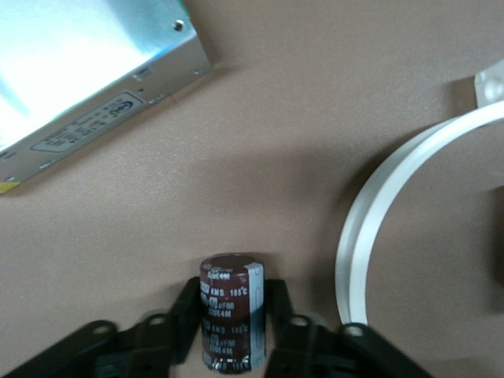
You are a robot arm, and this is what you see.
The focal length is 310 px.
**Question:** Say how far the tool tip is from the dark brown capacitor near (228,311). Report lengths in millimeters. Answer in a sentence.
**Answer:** The Euclidean distance from the gripper fingertips to the dark brown capacitor near (228,311) is 35 millimeters.

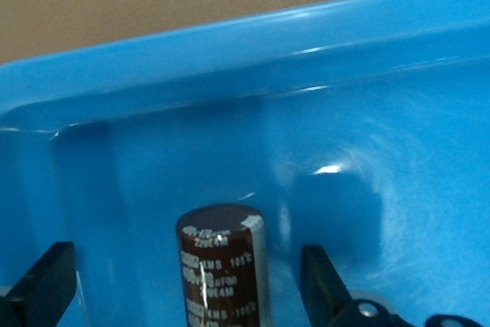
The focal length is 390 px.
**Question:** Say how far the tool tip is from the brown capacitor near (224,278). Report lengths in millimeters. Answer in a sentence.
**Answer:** The Euclidean distance from the gripper fingertips to the brown capacitor near (224,278) is 51 millimeters.

